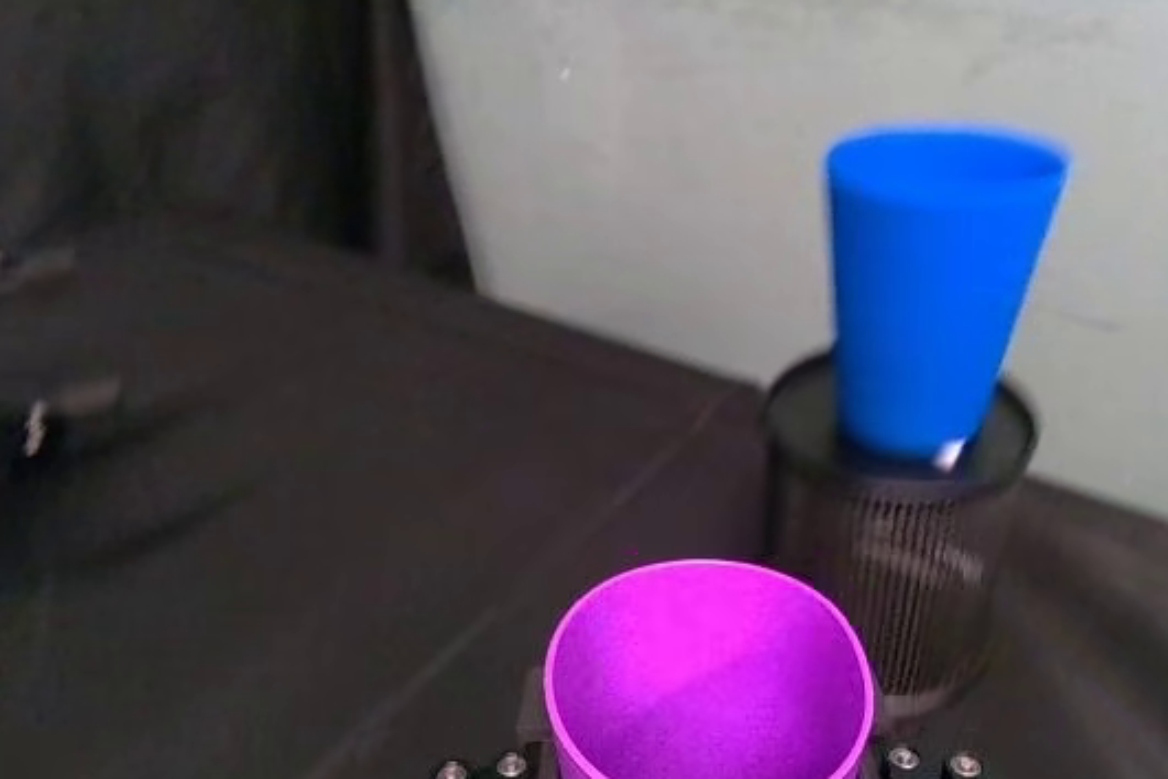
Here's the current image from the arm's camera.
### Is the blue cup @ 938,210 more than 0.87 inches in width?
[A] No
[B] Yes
B

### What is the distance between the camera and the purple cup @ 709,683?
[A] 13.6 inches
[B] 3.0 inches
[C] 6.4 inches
C

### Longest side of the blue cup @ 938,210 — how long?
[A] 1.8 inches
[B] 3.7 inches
B

